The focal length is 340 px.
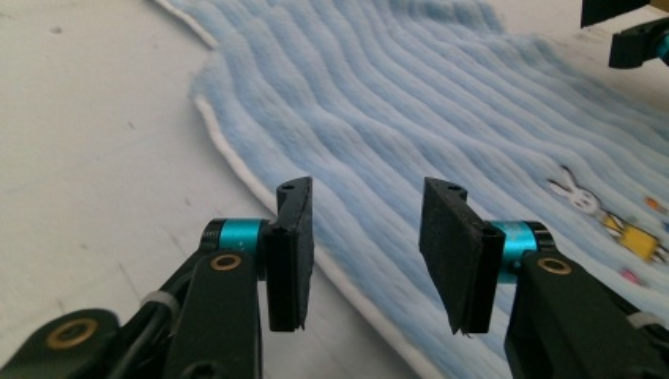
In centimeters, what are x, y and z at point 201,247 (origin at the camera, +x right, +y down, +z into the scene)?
(-3.0, 1.3, 7.7)

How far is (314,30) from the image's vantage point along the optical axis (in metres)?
0.235

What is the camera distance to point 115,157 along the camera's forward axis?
0.154 metres

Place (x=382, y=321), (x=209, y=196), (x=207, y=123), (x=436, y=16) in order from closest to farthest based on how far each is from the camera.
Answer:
1. (x=382, y=321)
2. (x=209, y=196)
3. (x=207, y=123)
4. (x=436, y=16)

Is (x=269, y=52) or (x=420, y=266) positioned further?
(x=269, y=52)

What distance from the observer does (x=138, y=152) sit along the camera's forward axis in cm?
15.7

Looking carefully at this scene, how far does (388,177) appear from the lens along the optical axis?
16.9cm

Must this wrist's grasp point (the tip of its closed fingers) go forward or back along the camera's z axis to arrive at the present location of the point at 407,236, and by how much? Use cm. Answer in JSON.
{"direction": "forward", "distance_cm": 3.6}

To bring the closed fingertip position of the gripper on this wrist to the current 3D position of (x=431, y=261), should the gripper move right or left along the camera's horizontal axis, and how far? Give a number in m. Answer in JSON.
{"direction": "right", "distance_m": 0.018}

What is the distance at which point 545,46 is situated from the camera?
0.289 metres

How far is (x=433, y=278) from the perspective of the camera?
9.6cm

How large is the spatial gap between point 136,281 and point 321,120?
116 mm

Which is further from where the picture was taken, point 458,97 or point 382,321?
point 458,97

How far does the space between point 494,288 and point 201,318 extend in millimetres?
59

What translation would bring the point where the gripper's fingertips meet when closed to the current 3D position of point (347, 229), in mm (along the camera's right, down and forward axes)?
(-4, 10, 34)

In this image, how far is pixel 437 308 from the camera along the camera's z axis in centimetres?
13.1

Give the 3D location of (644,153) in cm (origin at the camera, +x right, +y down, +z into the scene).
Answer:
(19.5, -2.2, 21.4)

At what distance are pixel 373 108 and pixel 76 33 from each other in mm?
185

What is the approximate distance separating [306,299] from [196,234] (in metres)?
0.070

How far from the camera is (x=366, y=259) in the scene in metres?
0.139

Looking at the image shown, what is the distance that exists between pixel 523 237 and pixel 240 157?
0.412 ft

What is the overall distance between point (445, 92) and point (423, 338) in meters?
0.161

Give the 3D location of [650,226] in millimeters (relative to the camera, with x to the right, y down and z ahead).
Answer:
(163, 19, 175)

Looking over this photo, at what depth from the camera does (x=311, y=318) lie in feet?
0.400

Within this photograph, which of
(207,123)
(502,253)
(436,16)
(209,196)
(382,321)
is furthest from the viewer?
(436,16)

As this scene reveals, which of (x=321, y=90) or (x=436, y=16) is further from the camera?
(x=436, y=16)

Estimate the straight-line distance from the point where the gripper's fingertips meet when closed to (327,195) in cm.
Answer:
4.6
